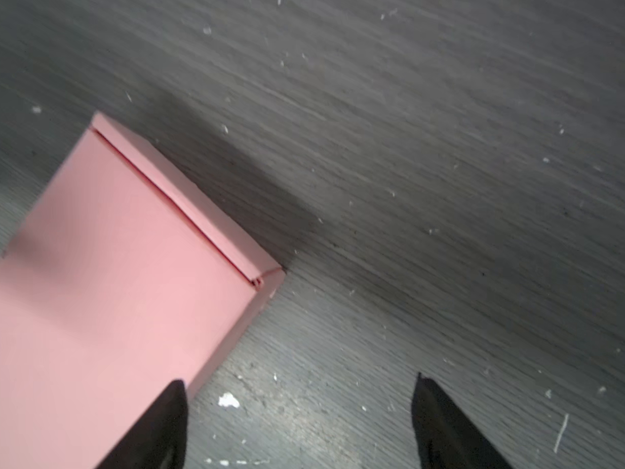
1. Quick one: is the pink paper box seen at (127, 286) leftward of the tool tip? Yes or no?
yes
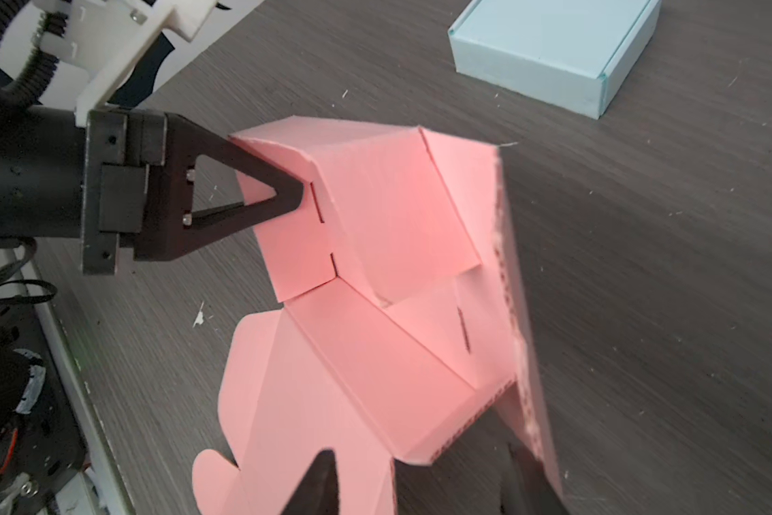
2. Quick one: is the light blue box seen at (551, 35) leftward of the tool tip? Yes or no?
no
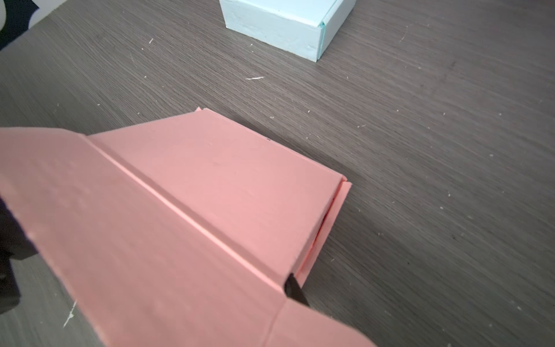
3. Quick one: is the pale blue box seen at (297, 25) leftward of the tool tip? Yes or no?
no
